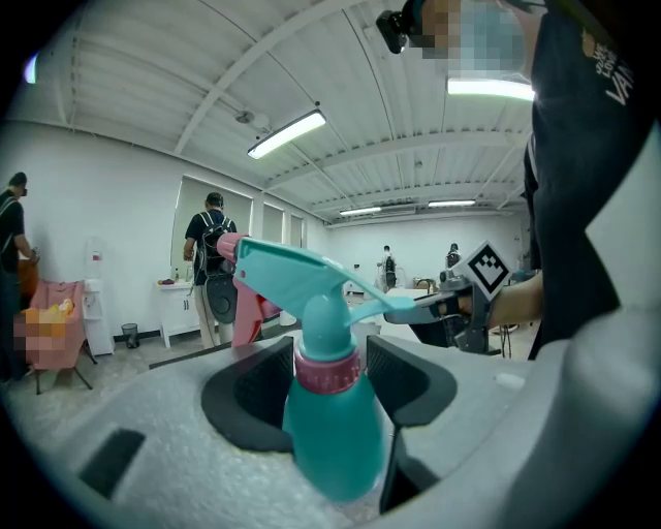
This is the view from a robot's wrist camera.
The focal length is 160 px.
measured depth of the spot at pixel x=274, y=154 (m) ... 2.29
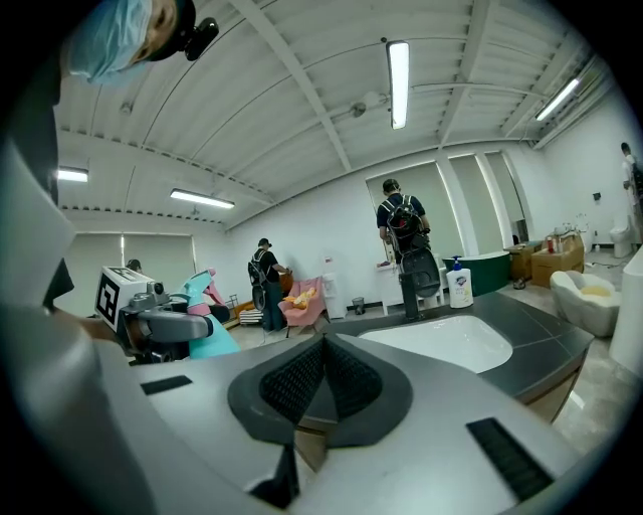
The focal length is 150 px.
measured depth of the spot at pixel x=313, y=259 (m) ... 3.23
